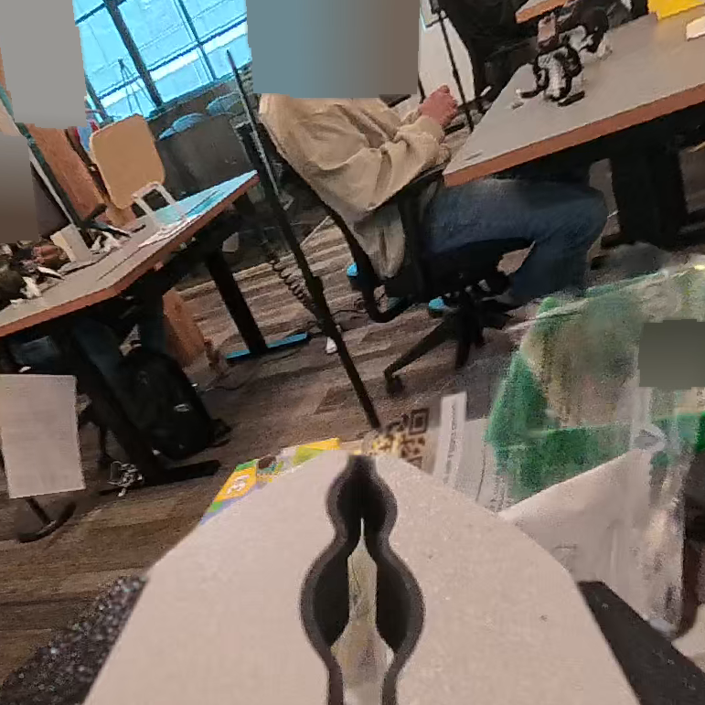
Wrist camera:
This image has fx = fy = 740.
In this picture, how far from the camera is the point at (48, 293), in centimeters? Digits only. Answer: 272.3
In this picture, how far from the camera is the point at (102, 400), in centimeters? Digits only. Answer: 263.2
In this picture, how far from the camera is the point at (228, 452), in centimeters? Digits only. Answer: 276.9
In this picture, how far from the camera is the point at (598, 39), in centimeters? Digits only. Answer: 227.5
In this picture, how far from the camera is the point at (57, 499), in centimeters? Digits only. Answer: 304.3
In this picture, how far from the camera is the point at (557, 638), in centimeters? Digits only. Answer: 8.1
